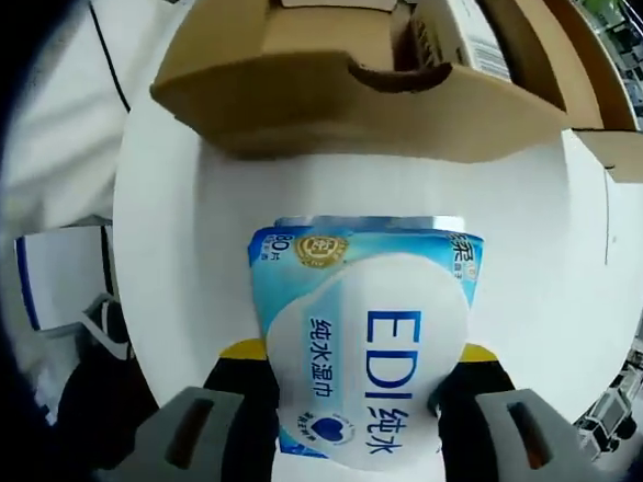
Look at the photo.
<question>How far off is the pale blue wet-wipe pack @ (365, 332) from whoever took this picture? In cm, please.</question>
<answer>6.9</answer>
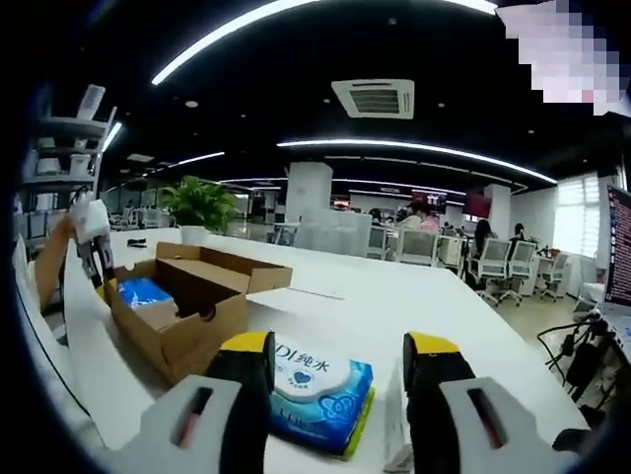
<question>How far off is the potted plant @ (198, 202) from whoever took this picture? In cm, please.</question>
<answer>73.8</answer>
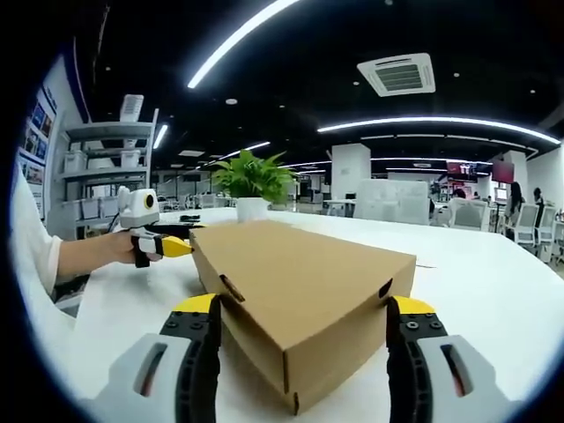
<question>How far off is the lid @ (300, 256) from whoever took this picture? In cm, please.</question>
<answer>16.4</answer>
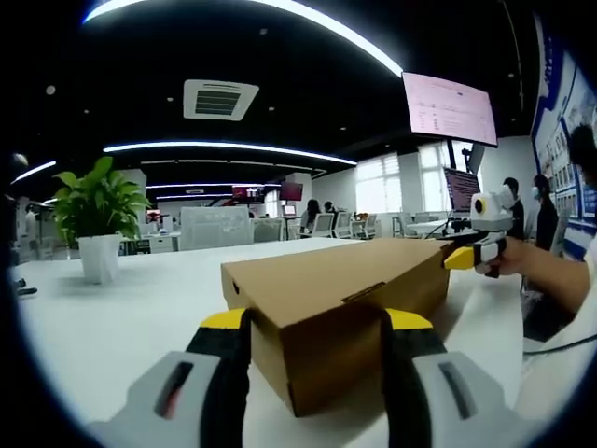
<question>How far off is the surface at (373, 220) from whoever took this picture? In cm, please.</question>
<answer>489.8</answer>
